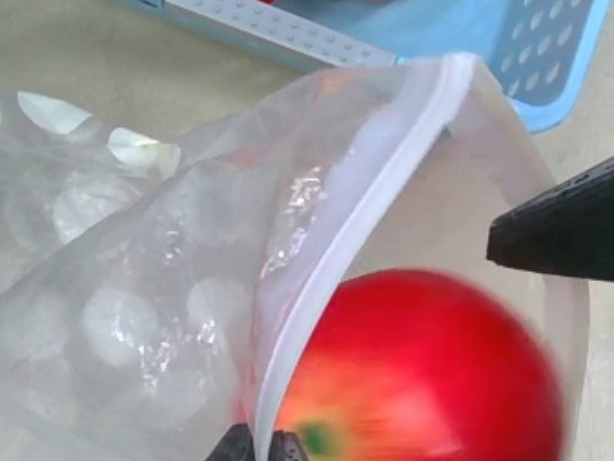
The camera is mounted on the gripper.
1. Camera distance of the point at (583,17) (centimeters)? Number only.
28.7
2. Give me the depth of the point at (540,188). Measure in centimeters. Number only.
17.6
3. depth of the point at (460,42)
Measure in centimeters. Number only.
36.1
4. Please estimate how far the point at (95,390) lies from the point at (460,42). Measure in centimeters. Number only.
21.8
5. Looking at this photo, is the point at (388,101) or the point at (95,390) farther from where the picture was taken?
point at (95,390)
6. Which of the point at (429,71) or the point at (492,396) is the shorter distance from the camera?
point at (429,71)
